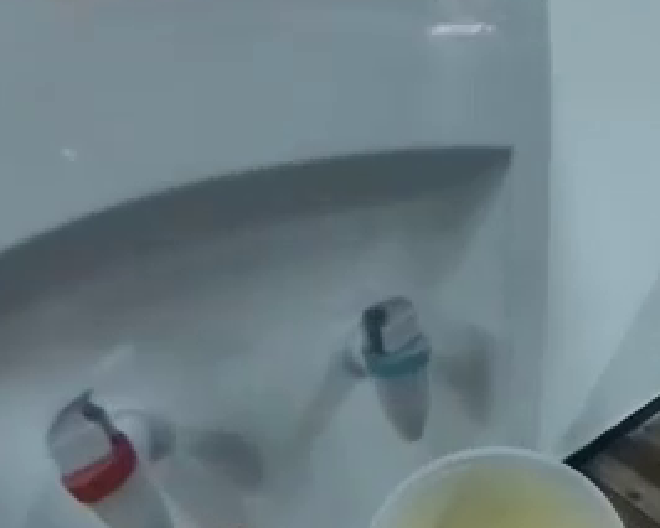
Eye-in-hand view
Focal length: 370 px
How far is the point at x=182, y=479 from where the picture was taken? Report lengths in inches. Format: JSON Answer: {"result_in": 5.8}
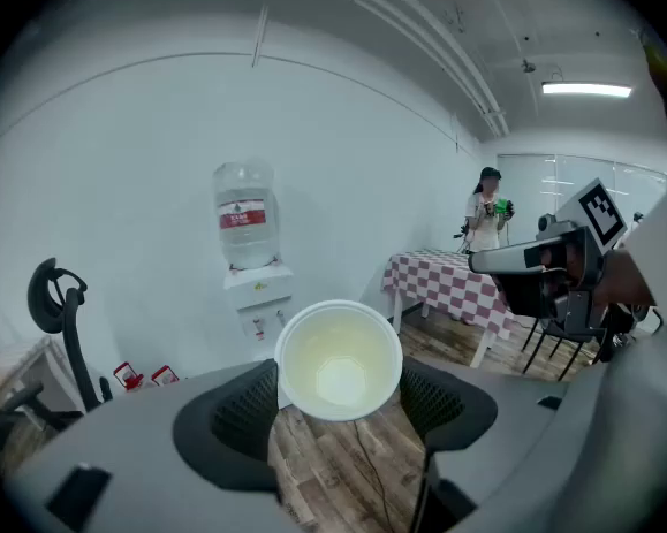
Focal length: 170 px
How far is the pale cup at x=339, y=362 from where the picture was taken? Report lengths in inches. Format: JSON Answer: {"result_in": 3.9}
